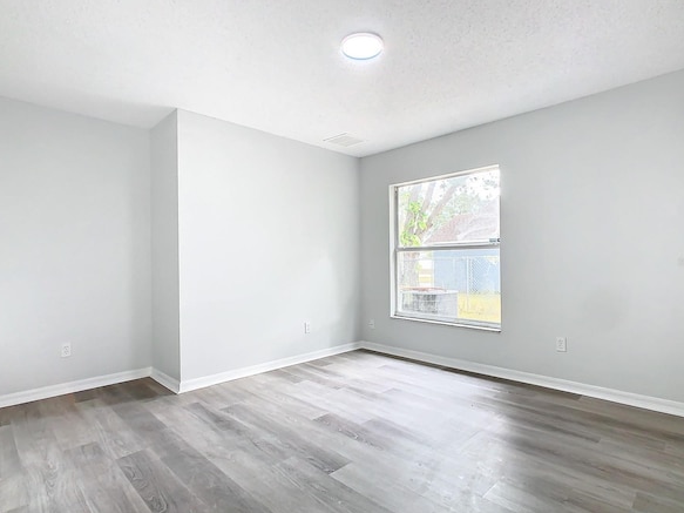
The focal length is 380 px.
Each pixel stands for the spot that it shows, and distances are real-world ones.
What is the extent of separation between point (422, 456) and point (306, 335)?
2.34 meters

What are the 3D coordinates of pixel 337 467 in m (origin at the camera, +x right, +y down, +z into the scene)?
(-0.02, 1.18, 2.09)

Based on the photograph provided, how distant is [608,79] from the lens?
2832 millimetres

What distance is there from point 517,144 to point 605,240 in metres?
1.15

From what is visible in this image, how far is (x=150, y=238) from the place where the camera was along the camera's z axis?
154 inches

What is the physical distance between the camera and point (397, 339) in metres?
4.58

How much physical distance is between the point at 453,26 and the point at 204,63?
163cm

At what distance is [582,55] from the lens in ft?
8.19

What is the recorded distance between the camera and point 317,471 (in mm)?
2059

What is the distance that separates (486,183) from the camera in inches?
152

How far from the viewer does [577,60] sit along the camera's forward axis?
2.56 metres

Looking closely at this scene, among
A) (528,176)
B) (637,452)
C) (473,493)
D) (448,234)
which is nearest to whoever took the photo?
(473,493)

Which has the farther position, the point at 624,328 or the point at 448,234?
the point at 448,234

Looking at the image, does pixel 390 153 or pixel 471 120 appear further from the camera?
pixel 390 153

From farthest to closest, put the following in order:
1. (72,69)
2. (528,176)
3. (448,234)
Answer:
(448,234)
(528,176)
(72,69)

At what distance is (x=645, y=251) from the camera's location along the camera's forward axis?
2838 mm

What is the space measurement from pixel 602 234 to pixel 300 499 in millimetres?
2963

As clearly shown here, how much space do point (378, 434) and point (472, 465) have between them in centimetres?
63

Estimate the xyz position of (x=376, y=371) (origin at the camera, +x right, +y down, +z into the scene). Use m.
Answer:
(0.35, 1.19, 3.87)

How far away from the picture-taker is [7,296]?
312 cm

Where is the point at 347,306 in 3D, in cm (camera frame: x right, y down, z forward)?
(8, 65, 485)

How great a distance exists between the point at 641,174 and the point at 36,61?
14.4ft

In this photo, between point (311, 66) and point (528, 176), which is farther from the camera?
point (528, 176)
